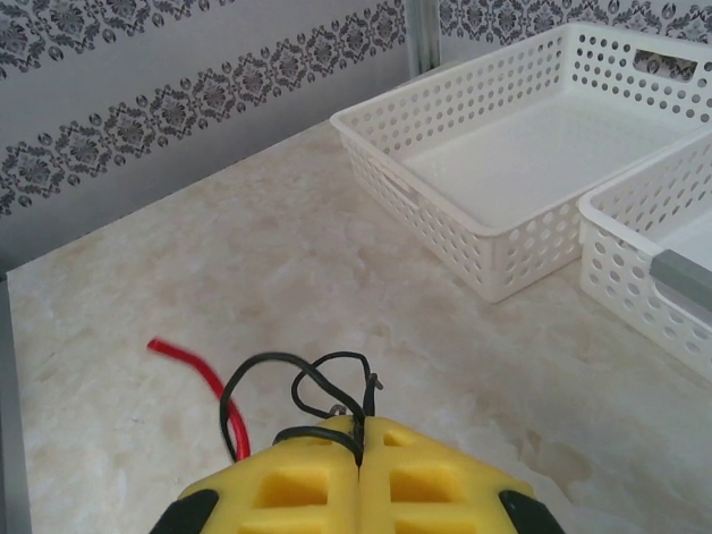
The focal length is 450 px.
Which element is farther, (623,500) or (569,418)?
(569,418)

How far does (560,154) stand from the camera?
47.3cm

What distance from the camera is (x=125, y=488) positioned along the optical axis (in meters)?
0.290

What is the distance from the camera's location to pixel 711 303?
0.735 ft

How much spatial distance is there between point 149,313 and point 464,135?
40.1 cm

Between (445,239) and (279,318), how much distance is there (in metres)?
0.152

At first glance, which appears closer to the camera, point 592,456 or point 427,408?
point 592,456

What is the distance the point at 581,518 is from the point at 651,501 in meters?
0.038

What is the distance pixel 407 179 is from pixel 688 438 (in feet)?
0.802

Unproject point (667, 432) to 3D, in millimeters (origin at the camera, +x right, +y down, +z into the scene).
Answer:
(181, 96, 253)

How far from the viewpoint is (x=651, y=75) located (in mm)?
470

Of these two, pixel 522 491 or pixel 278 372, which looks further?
pixel 278 372

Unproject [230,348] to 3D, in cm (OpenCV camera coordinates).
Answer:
(-10.2, 6.6, 36.2)

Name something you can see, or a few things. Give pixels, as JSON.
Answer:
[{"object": "black cable", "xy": [277, 357]}]

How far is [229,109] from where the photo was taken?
63.3cm

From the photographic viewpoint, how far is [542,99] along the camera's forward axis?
0.563 m

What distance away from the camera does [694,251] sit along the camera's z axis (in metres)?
0.344

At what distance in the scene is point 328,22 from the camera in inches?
25.75
